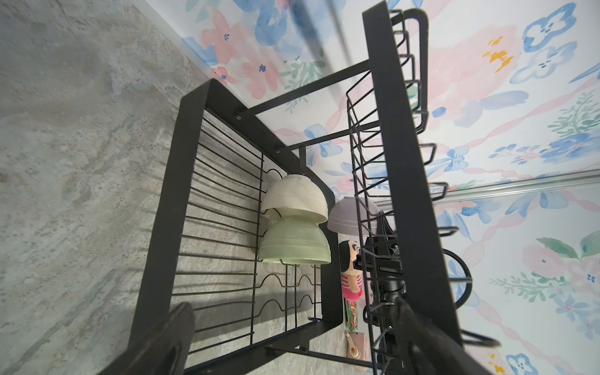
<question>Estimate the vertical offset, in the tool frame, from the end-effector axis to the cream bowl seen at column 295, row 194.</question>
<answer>5.5 cm down</answer>
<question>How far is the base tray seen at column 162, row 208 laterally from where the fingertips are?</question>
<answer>12.2 cm left</answer>
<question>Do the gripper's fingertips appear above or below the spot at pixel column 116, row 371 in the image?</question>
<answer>above</answer>
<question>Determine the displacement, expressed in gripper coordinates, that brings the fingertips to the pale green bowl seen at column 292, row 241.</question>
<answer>0.4 cm left / 9.8 cm down / 16.2 cm forward</answer>
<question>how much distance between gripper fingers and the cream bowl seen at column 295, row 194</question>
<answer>21.6 cm</answer>
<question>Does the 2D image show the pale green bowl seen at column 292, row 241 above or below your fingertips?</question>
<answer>above</answer>
